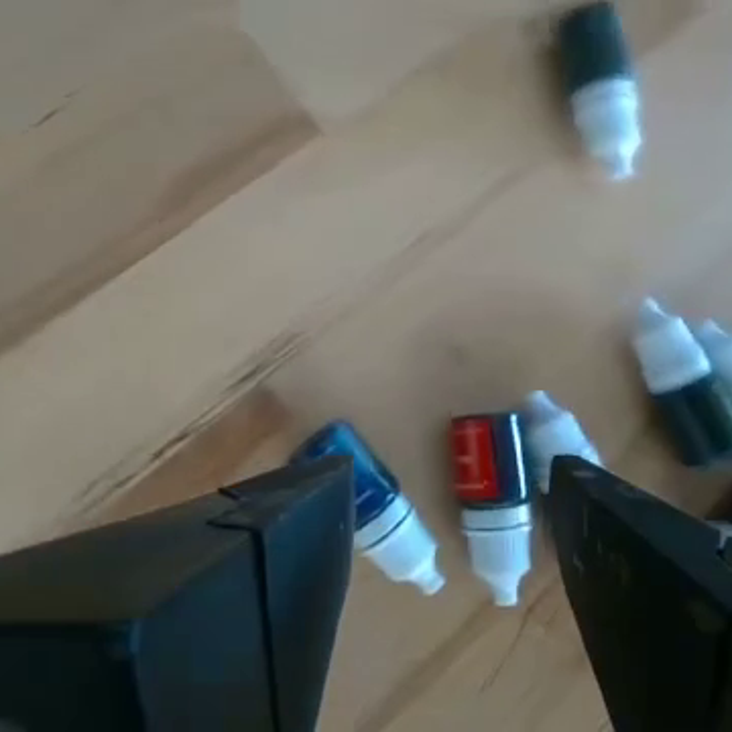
With respect to the fingers, the red bottle at (493, 474) is located on the right.
The forward offset of the red bottle at (493, 474) from the gripper's fingertips along the gripper's axis is 0.05 meters.
